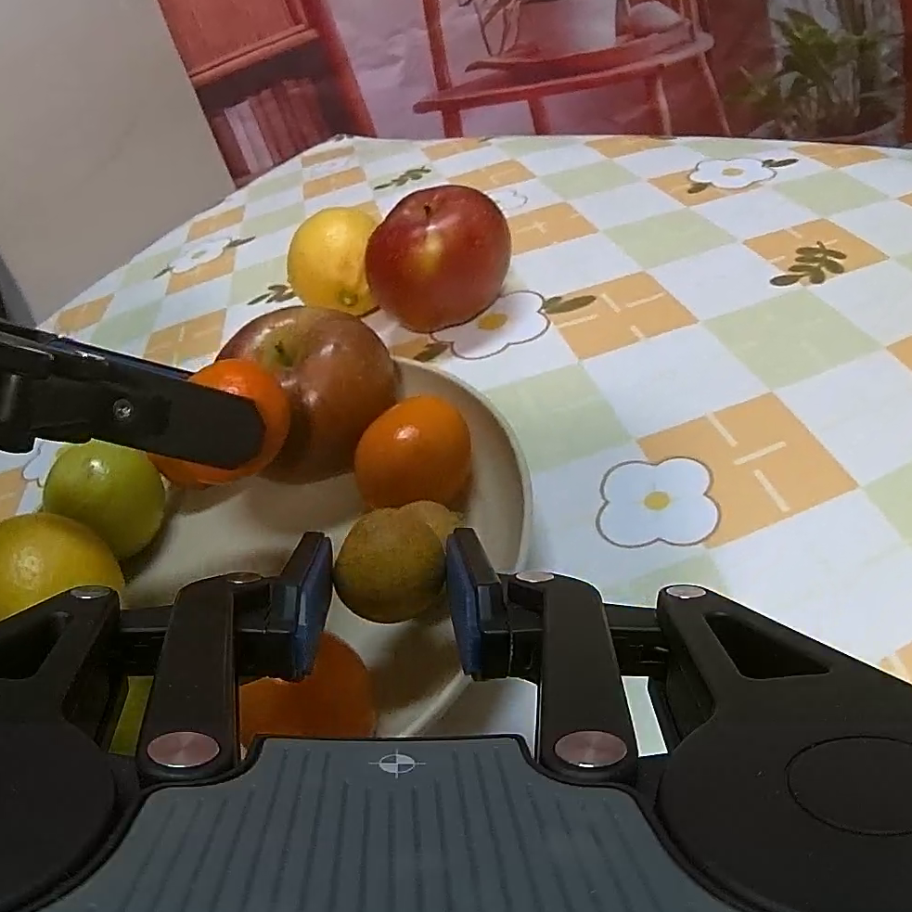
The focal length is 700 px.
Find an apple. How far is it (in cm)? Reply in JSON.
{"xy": [335, 369], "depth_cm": 22.4}
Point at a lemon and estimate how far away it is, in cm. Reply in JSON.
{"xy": [31, 558], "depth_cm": 18.6}
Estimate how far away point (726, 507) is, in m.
0.19
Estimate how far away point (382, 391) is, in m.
0.23
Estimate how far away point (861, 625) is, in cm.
14.1
